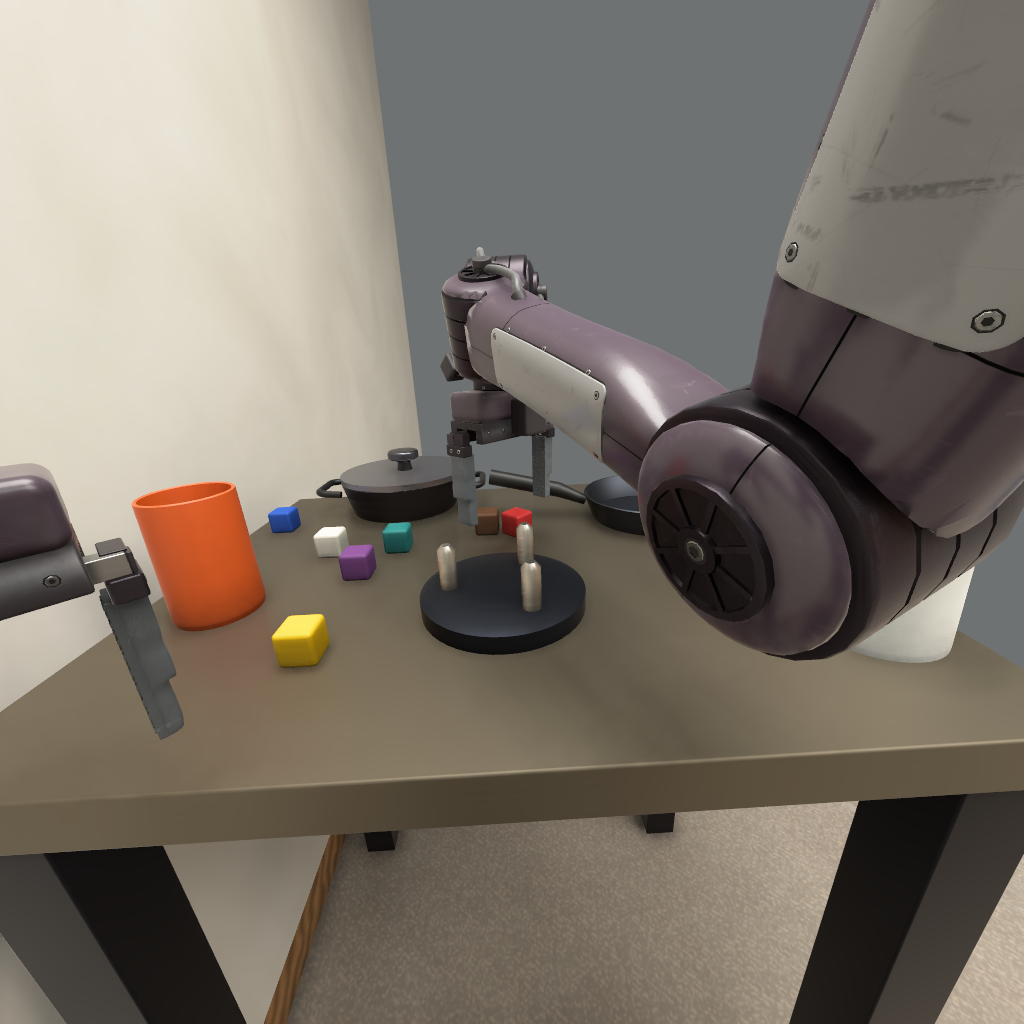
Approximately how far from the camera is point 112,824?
0.779ft

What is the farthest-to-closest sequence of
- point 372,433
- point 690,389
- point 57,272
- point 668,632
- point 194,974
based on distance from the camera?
point 372,433
point 57,272
point 194,974
point 668,632
point 690,389

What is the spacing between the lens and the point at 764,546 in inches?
4.86

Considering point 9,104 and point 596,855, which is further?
point 596,855

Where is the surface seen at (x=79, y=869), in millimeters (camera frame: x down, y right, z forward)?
(230, -279, 277)

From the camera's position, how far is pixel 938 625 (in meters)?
0.290

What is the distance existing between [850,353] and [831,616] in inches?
2.72

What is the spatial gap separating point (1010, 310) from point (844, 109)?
5.1 centimetres

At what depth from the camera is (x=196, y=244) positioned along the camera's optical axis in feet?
1.948

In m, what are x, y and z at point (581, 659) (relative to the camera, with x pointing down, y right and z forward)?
(0.109, 0.052, 0.319)

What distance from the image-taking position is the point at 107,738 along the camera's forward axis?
270 millimetres

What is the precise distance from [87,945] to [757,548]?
18.94 inches

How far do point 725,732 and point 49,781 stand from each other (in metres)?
0.387

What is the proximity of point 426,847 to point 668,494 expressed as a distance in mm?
1125

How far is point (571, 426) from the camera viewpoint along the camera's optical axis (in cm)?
24.3

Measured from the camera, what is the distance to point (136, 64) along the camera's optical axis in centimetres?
50.7

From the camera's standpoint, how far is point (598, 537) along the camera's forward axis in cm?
52.9

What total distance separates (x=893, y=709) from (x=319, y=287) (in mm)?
1196

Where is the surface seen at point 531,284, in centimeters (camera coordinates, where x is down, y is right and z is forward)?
(-20.8, 1.8, 39.3)

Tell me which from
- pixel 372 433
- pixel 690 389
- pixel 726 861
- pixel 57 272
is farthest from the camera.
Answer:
pixel 372 433

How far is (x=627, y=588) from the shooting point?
412mm

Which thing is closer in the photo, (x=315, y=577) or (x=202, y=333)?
(x=315, y=577)

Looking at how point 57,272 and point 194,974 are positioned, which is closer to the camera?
point 194,974
